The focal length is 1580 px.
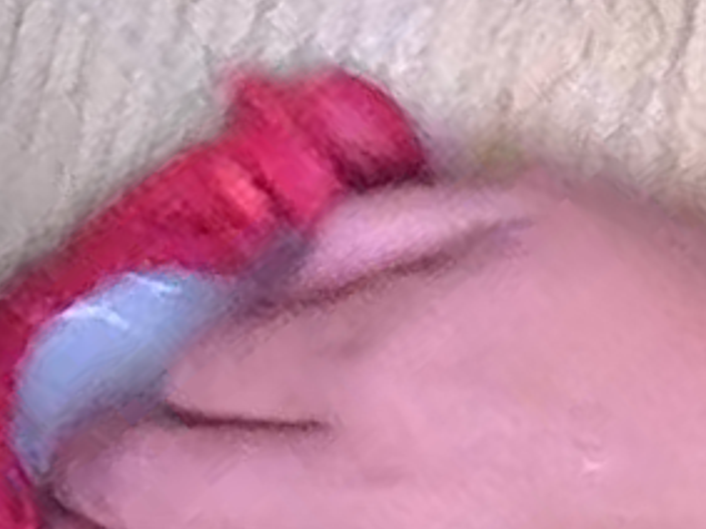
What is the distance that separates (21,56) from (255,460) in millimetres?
126

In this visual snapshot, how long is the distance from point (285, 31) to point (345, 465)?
4.90 inches

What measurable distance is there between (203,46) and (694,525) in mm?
153

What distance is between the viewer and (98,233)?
1.004ft

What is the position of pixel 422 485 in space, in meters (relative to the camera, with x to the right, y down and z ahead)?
(0.011, 0.033, 0.238)

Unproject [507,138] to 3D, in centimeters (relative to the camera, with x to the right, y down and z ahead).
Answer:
(3.2, -2.6, 33.1)

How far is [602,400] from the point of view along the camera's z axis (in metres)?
0.24

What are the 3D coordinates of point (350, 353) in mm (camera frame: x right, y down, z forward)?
(0, 14, 245)

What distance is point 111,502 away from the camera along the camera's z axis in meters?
0.26

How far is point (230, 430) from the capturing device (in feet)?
0.82

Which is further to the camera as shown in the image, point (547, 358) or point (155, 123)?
point (155, 123)

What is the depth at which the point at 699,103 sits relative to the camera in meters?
0.34

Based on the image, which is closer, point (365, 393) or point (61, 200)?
point (365, 393)

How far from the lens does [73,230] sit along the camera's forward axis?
32.0 cm

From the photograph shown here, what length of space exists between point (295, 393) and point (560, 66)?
0.12m

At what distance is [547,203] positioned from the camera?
0.858 ft

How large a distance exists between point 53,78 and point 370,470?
0.13 meters

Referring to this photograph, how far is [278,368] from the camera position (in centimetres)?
25.4

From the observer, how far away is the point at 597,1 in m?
0.34

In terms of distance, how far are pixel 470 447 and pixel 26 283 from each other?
0.11m

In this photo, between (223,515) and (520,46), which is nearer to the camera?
(223,515)
